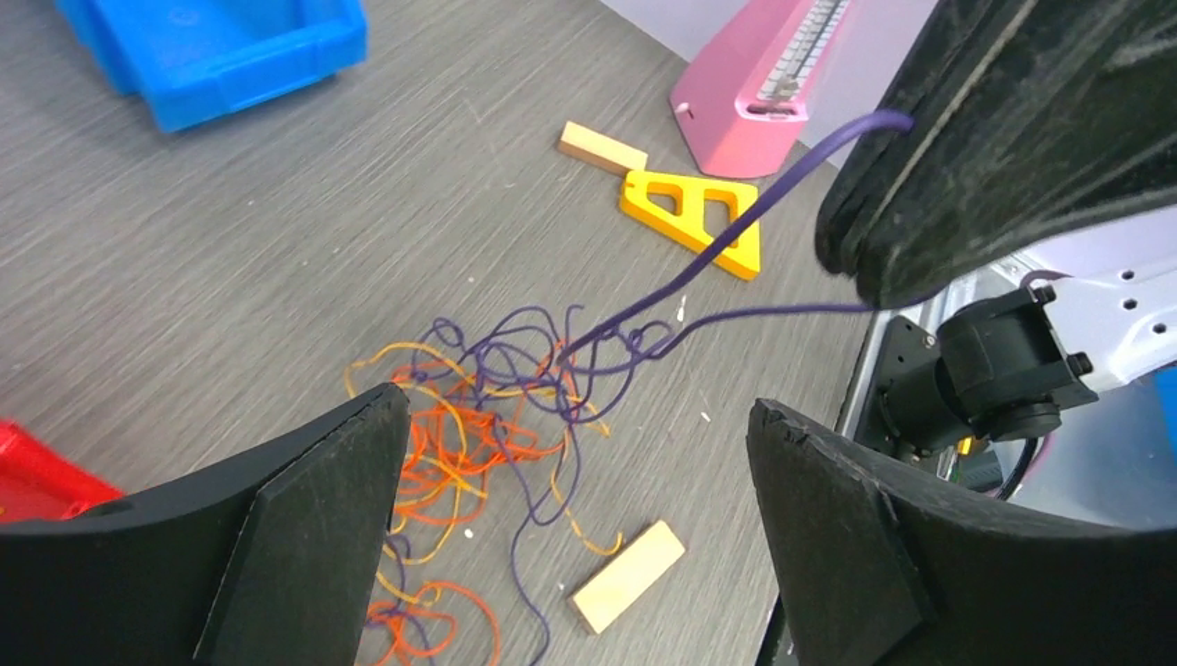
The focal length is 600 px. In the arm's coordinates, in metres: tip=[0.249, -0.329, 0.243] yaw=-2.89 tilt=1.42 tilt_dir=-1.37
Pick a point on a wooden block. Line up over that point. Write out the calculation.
Wooden block: pixel (639, 565)
Spot straight below the gripper: (461, 565)
Gap right in the picture ≈ 0.104 m
Gap up in the picture ≈ 0.002 m
Picture right, in the arm's axes = (cos(yaw), sin(yaw)) = (cos(-2.89), sin(-2.89)) = (-0.969, -0.249)
Picture up, in the arm's axes = (-sin(yaw), cos(yaw)) = (0.249, -0.969)
Move = gap right × picture right + gap up × picture up = 0.104 × (-0.969, -0.249) + 0.002 × (0.249, -0.969) = (-0.100, -0.028) m
New position = tip + move = (0.249, -0.329) + (-0.100, -0.028) = (0.149, -0.357) m
Length of the move = √((-0.100)² + (-0.028)²) = 0.104 m
Lined up before the move (within 0.02 m)? 0.104 ≥ 0.02, so no
